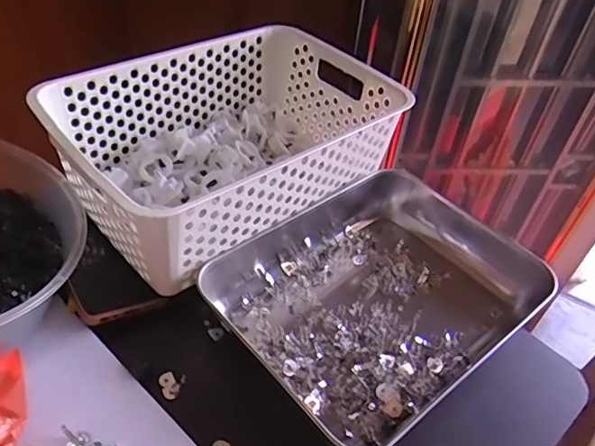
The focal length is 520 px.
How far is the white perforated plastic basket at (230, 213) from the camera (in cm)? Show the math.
Endpoints: (113, 247), (388, 76)
Actual size ≈ 31.5 cm
Size in pixels = √((388 − 113)² + (247 − 76)²) = 324 px
Depth = focal length × actual size / size in pixels = 520 × 31.5 / 324 = 50.6 cm
